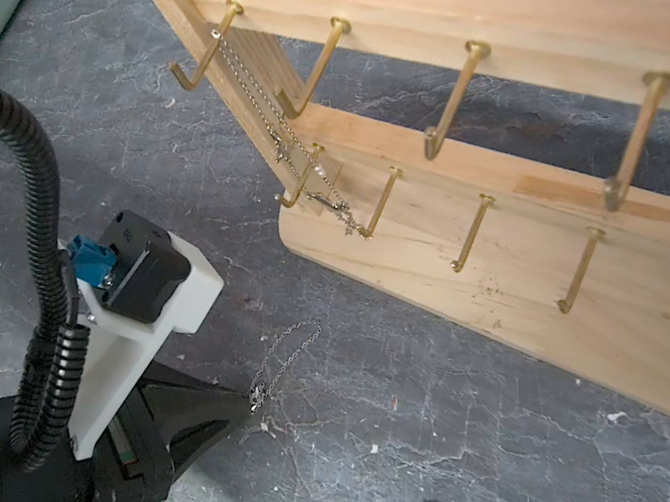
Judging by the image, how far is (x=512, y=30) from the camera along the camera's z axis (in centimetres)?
13.8

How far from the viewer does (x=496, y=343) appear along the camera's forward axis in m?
0.291

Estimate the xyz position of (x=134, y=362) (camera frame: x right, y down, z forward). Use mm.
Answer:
(-81, 41, 204)

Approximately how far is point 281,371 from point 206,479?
0.241 ft

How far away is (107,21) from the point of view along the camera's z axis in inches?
18.14

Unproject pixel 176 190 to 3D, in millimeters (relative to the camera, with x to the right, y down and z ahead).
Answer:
(-118, -42, 380)

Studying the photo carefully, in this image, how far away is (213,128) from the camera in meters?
0.389

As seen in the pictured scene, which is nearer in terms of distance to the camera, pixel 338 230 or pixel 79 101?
pixel 338 230

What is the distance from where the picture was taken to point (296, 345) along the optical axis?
1.046 ft

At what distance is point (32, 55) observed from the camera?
0.480m

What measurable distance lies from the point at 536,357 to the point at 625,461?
5.5 cm

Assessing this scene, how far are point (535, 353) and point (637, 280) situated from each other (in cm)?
5.7

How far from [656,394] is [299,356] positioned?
17.4cm

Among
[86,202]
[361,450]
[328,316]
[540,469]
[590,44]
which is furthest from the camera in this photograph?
[86,202]

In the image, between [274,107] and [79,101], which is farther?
[79,101]

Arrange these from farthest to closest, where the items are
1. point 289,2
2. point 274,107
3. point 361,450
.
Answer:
point 361,450 > point 274,107 > point 289,2

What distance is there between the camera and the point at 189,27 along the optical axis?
0.615 ft

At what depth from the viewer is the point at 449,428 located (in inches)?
11.16

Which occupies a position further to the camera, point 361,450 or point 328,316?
point 328,316

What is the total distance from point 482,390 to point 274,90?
0.175m

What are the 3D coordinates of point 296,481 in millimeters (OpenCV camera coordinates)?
(-23, 119, 293)

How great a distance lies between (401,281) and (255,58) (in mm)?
142

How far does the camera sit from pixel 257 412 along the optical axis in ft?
1.022
